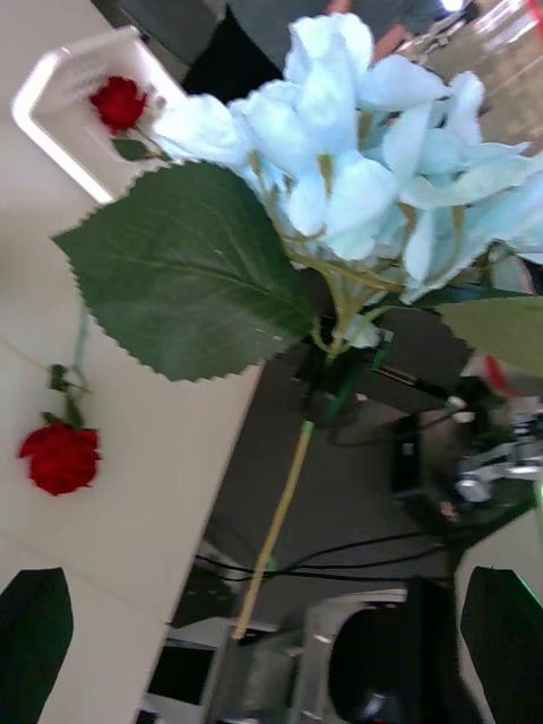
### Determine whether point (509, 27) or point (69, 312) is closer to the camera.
Point (69, 312).

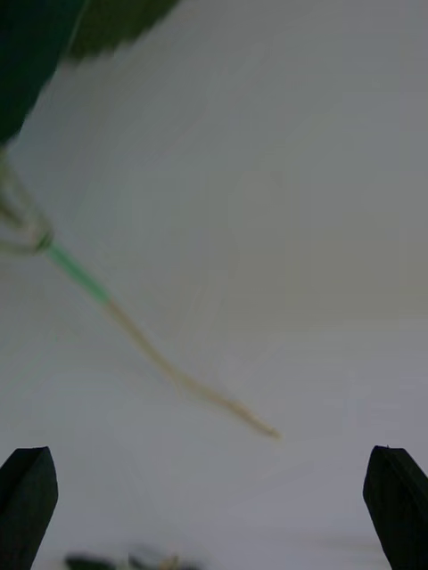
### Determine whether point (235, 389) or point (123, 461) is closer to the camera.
Point (235, 389).

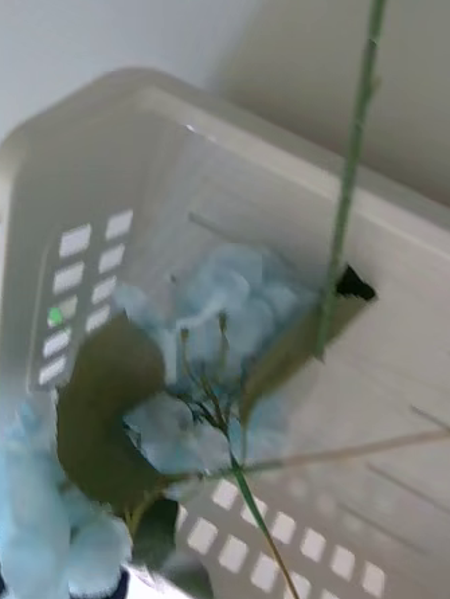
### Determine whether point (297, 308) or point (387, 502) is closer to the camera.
Point (297, 308).

